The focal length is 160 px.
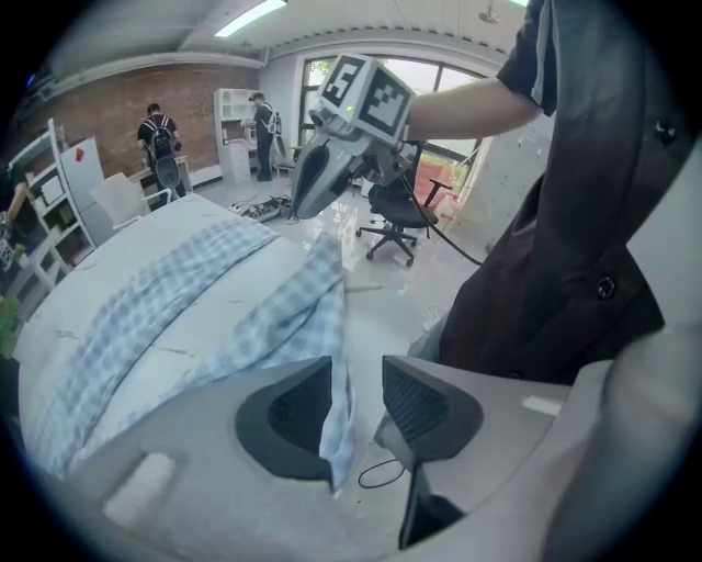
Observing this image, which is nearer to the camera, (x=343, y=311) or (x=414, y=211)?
(x=343, y=311)

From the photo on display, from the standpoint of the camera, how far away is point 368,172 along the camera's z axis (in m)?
0.202

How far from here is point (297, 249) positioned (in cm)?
24.6

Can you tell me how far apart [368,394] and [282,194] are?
2.836m

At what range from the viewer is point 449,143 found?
6.867 ft

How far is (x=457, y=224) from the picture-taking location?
218.1cm

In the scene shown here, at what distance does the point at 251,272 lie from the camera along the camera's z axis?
0.199 m

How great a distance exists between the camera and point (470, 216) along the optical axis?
6.765ft

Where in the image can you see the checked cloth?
(335,407)

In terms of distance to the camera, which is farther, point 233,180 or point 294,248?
point 233,180

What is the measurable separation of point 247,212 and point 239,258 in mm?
1851

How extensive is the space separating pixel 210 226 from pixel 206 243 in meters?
0.047

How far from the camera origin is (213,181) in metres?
2.630

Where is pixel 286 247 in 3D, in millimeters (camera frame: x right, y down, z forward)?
(-106, -43, 247)

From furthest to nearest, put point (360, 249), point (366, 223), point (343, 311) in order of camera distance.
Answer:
point (366, 223)
point (360, 249)
point (343, 311)

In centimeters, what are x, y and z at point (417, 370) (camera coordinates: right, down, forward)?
(3.6, 5.4, 8.3)

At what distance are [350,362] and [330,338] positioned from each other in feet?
0.098

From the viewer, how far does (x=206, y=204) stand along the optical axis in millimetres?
324
